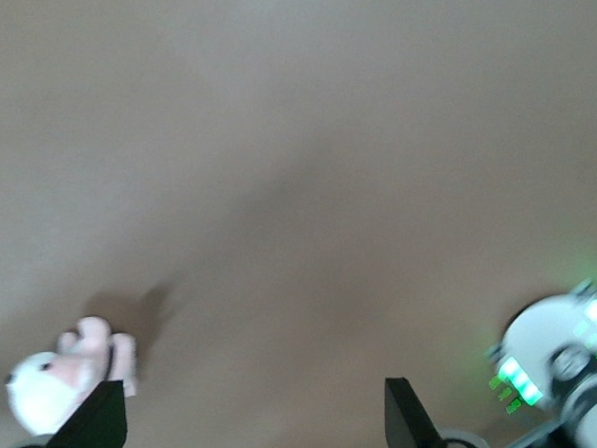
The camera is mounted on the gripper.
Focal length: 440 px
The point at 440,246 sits 65 centimeters from the camera.
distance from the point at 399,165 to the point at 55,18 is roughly 47 centimeters
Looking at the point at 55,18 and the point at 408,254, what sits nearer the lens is the point at 55,18.
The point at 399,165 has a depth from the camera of 60 centimeters.
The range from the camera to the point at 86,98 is 55 centimeters.
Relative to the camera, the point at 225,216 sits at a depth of 62 centimeters.
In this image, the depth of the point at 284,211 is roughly 62 centimeters.
